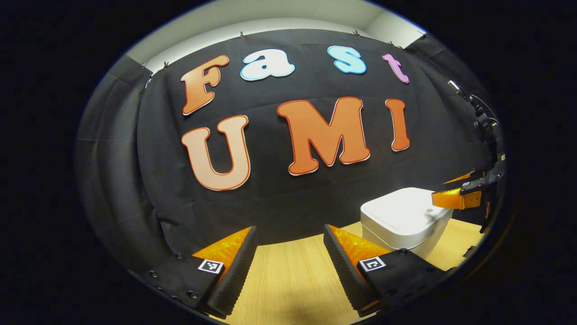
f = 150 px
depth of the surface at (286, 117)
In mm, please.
513
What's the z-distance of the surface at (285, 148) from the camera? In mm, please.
531
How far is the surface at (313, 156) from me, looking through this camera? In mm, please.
536
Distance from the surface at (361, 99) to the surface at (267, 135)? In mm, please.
458
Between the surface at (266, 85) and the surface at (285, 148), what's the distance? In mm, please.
310
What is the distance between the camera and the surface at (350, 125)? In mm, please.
530
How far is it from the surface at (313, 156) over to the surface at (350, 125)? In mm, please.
217
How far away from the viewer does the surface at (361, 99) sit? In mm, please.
521
